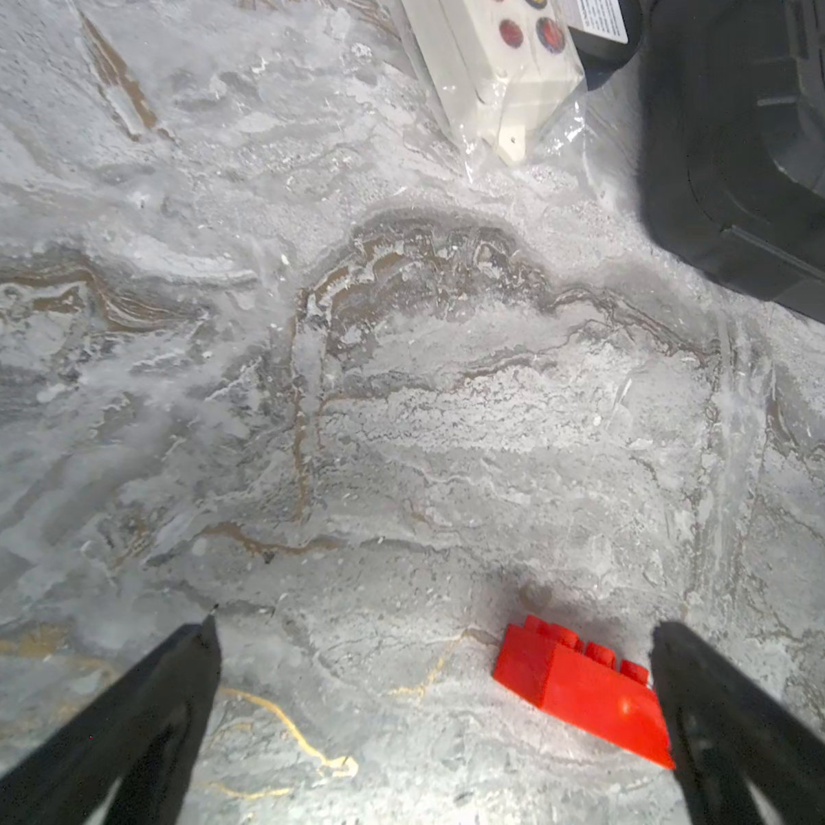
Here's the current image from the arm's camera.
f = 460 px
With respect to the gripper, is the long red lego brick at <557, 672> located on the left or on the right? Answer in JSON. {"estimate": "right"}
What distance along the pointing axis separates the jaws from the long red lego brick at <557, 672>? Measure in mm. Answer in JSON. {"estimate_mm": 31}
